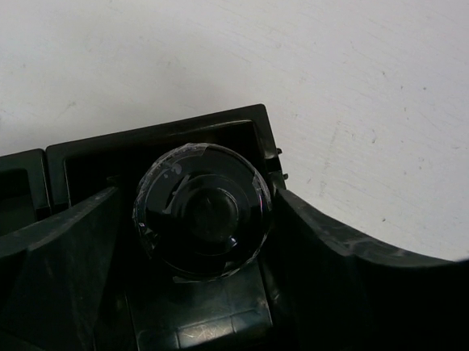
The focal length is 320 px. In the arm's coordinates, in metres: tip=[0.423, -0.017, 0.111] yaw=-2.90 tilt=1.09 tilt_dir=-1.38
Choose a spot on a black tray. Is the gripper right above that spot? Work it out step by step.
Black tray: at (157, 129)
Where the gripper would land: (196, 196)
Offset right in the picture ≈ -0.020 m
Offset up in the picture ≈ 0.037 m
Picture right, in the arm's axes = (cos(yaw), sin(yaw)) = (cos(-2.90), sin(-2.90)) = (-0.971, -0.239)
Picture up, in the arm's axes = (-sin(yaw), cos(yaw)) = (0.239, -0.971)
Move = offset right × picture right + offset up × picture up = -0.020 × (-0.971, -0.239) + 0.037 × (0.239, -0.971) = (0.028, -0.031) m
Target = tip + move = (0.423, -0.017) + (0.028, -0.031) = (0.451, -0.048) m
Length of the move = √(0.028² + (-0.031)²) = 0.042 m
Lined up (within 0.02 m)? 0.042 ≥ 0.02, so no
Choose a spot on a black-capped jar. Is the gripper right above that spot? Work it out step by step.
Black-capped jar: at (203, 211)
Where the gripper would land: (196, 196)
Offset right in the picture ≈ 0.001 m
Offset up in the picture ≈ -0.008 m
Picture right, in the arm's axes = (cos(yaw), sin(yaw)) = (cos(-2.90), sin(-2.90)) = (-0.971, -0.239)
Picture up, in the arm's axes = (-sin(yaw), cos(yaw)) = (0.239, -0.971)
Move = offset right × picture right + offset up × picture up = 0.001 × (-0.971, -0.239) + (-0.008) × (0.239, -0.971) = (-0.003, 0.008) m
Target = tip + move = (0.423, -0.017) + (-0.003, 0.008) = (0.420, -0.009) m
Length of the move = √((-0.003)² + 0.008²) = 0.009 m
Lined up (within 0.02 m)? 0.009 < 0.02, so yes
